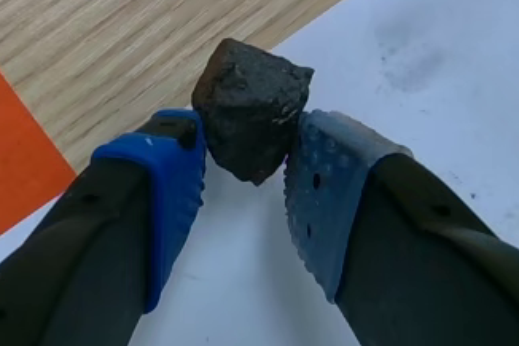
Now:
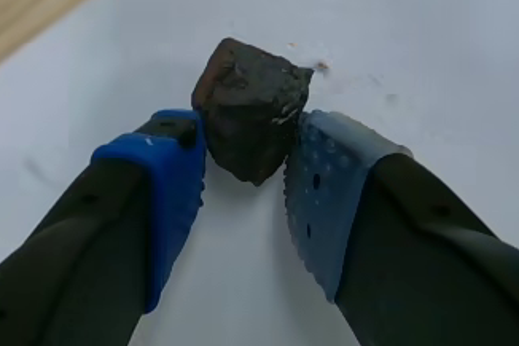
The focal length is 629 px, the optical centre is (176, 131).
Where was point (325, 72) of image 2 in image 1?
hidden
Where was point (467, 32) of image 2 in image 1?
out of view
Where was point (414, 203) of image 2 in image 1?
on the gripper
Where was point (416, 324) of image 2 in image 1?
on the gripper
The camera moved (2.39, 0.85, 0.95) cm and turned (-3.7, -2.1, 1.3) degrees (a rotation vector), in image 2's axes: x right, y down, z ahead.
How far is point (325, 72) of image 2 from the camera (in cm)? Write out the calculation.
In image 1: hidden, so can't triangulate
Depth by eye ≈ 12.6 cm
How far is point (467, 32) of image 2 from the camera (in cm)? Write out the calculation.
In image 1: out of view, so can't triangulate
Depth by eye ≈ 12.9 cm
